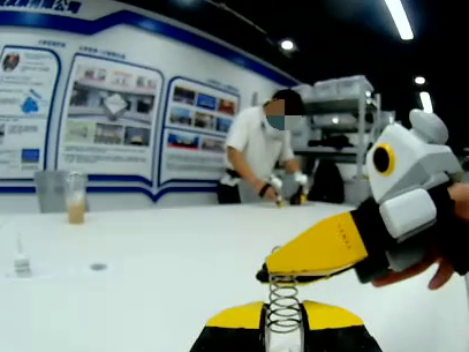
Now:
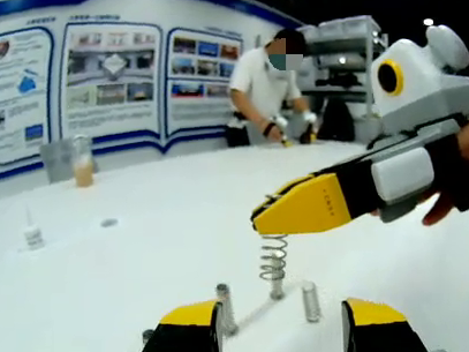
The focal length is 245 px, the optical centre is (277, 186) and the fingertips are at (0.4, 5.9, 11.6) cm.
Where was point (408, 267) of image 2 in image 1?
[397, 327]
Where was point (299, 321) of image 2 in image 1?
out of view
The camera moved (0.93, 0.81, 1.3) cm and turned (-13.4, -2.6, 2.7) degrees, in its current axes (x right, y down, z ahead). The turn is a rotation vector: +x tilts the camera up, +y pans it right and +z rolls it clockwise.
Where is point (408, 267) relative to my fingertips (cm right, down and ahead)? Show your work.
Match in image 1: (397, 327)
Lens distortion: too large to triangulate
Depth: about 29.5 cm
Right of the camera: about 18.4 cm
Down from the camera: about 11.2 cm
Offset = (right, down, depth) - fingertips = (18.4, 11.2, 29.5) - (0.4, 5.9, 11.6) = (18.0, 5.3, 17.9) cm
Would closing now pinch that exact spot? no
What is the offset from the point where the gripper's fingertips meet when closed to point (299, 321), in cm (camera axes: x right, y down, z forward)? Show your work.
Match in image 1: out of view, so can't triangulate
Depth: about 21.9 cm
Right of the camera: about 2.2 cm
Down from the camera: about 13.5 cm
Offset = (right, down, depth) - fingertips = (2.2, 13.5, 21.9) - (0.4, 5.9, 11.6) = (1.8, 7.6, 10.3) cm
Would closing now pinch that exact spot? no
